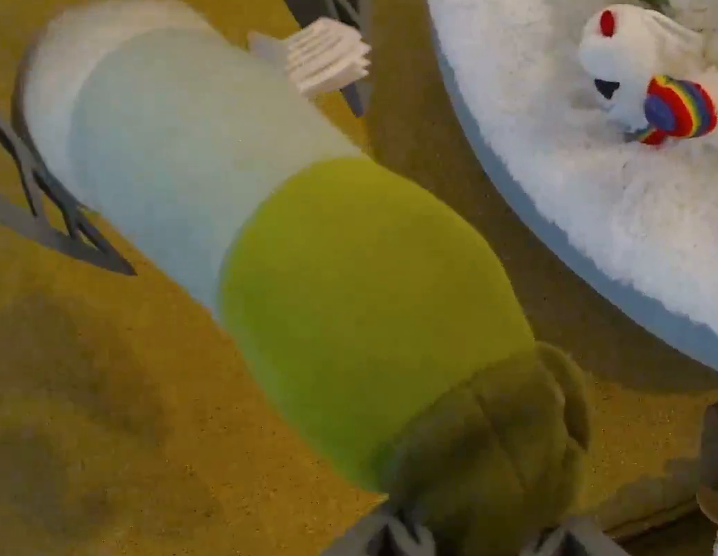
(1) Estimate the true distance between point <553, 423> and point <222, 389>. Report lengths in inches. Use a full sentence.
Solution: The distance from point <553, 423> to point <222, 389> is 10.8 in.
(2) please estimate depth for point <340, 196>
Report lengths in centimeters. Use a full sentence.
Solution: The range from the camera to point <340, 196> is 10.9 cm.
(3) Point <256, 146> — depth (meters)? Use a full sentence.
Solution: Point <256, 146> is at a depth of 0.123 m.
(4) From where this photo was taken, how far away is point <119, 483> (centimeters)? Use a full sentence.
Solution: The depth of point <119, 483> is 32.9 cm.
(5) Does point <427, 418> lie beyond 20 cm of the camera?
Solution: No
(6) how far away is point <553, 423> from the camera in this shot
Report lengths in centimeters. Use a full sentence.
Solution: The range from the camera to point <553, 423> is 9.8 cm.
